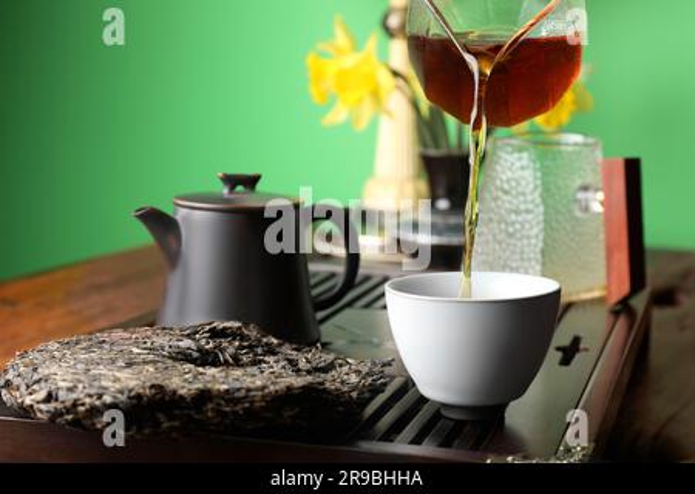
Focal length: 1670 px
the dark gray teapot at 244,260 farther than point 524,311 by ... 12.5 cm
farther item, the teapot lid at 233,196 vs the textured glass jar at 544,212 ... The textured glass jar
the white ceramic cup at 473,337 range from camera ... 79.5 cm
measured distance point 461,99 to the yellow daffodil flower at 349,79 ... 39.8 cm
